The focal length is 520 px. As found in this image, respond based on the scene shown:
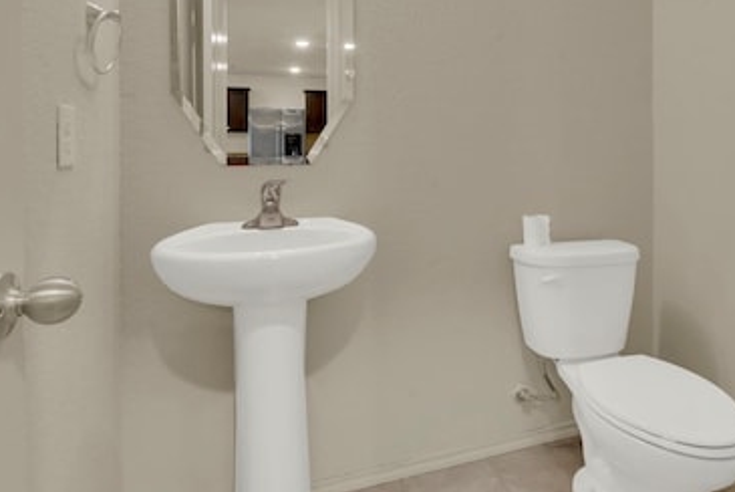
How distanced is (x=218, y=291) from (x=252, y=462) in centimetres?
47

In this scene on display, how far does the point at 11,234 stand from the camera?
57 centimetres

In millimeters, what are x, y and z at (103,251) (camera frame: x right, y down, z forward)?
(-608, 2, 1384)

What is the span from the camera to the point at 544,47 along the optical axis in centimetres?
167

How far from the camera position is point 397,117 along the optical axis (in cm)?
161

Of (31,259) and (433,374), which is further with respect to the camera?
(433,374)

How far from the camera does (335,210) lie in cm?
161

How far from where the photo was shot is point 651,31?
1742 mm

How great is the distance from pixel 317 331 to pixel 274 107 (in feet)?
2.23

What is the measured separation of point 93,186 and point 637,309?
175 cm

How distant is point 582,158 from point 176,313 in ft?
4.54

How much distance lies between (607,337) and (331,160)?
3.31ft

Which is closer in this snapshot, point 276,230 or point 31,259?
point 31,259

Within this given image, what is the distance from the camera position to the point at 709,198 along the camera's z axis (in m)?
1.57

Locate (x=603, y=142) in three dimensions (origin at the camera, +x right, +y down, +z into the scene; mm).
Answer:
(866, -379, 1751)

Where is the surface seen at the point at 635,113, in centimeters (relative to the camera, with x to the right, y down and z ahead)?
(101, -49, 177)

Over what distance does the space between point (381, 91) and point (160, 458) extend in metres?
1.21

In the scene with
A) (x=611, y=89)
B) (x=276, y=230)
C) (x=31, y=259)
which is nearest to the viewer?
(x=31, y=259)

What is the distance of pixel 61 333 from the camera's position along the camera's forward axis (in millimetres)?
1118

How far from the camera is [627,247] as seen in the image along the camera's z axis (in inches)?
60.5

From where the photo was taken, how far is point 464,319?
1743mm

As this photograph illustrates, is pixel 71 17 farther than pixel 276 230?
No

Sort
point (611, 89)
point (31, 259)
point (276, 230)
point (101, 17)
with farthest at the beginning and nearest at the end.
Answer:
point (611, 89) > point (276, 230) > point (101, 17) > point (31, 259)
